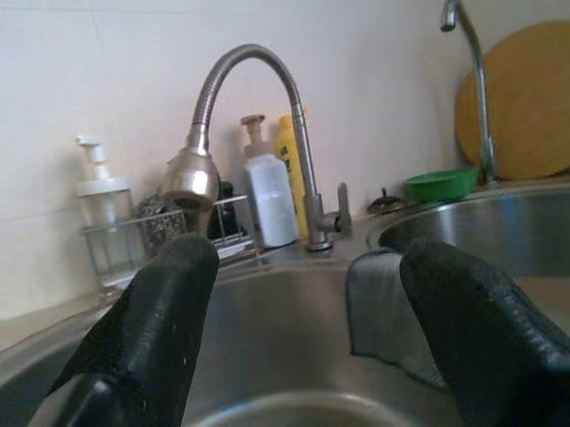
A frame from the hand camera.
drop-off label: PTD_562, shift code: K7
Say how much deeper the point at (335, 276) sits than the point at (175, 350).
35.6cm
How much distance lies between the white bottle @ (270, 197) and the faucet @ (207, 96), point to point?
22.1cm
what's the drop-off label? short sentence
The drop-off label is PTD_562.
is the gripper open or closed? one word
Open
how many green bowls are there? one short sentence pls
There is one green bowl.
Report the depth value at the white bottle @ (270, 197).
51.7cm
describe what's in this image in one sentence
A wrist camera view of a stainless steel sink with a flexible-neck faucet, soap bottles in a wire rack, a green bowl and a round wooden board against a white wall.
